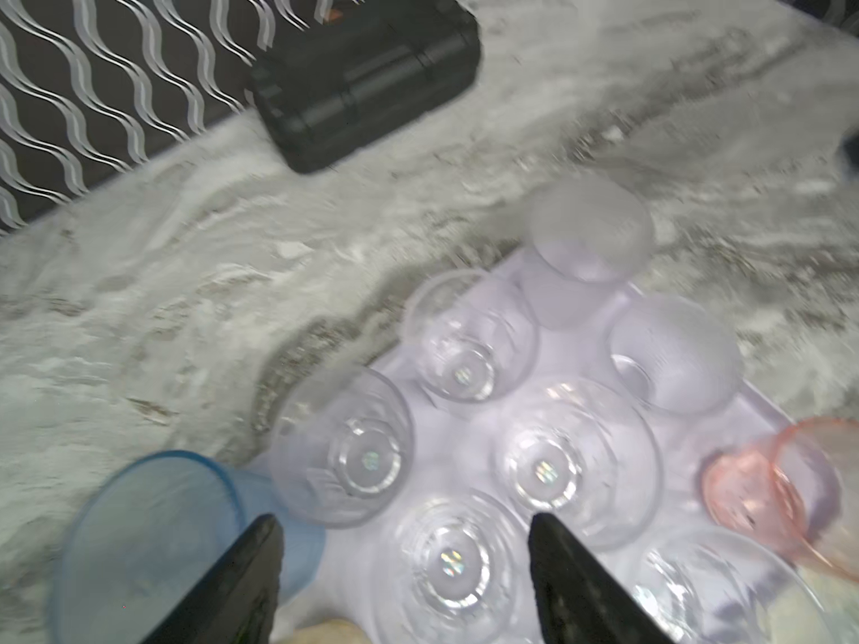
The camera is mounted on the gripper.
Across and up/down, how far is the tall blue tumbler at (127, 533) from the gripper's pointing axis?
Shift 12.3 centimetres left and 6.5 centimetres down.
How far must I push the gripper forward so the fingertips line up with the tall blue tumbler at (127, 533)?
Still 4.7 centimetres.
